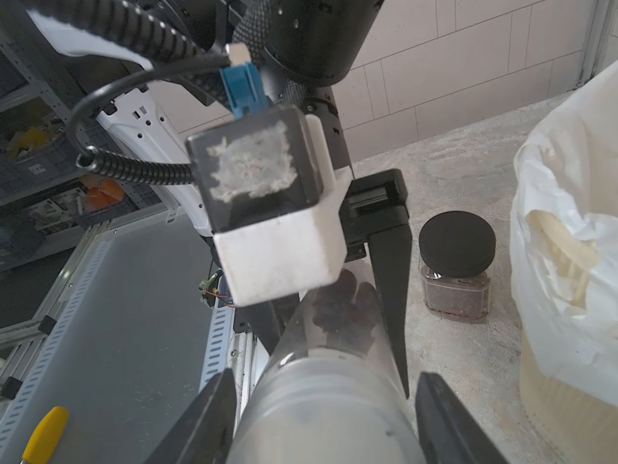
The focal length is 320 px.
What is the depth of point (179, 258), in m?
0.70
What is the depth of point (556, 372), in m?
0.16
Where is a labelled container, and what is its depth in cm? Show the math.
Location: (457, 239)
Edge pixels: (457, 211), (457, 319)
Span in the image = 319 - 211 = 108 px
Physical span ≈ 13.3 cm
Depth = focal length · physical span / span in the image = 320 · 13.3 / 108 = 39.4 cm
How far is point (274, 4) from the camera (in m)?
0.15
